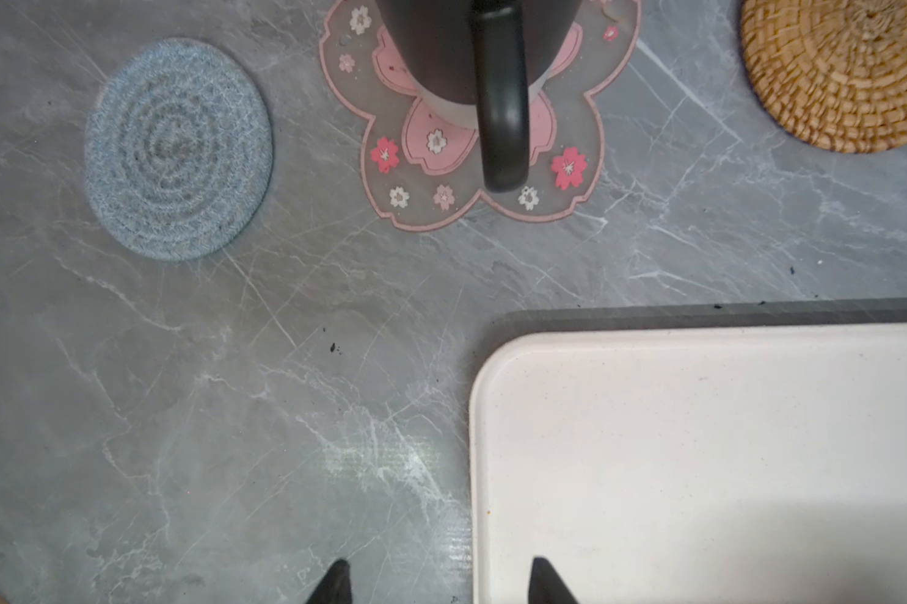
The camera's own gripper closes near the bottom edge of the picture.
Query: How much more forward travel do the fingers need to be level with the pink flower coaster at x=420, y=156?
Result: Roughly 164 millimetres ahead of the tips.
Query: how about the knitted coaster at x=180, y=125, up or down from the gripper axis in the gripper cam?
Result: Up, as the camera sees it.
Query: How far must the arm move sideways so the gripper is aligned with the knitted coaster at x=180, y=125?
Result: I'd say 133 millimetres left.
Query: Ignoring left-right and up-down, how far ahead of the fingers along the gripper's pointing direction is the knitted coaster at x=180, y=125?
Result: Estimated 181 millimetres.
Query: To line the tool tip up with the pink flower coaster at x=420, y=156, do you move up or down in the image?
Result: Up, as the camera sees it.
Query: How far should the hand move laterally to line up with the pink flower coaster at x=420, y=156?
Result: I'd say 7 millimetres left.
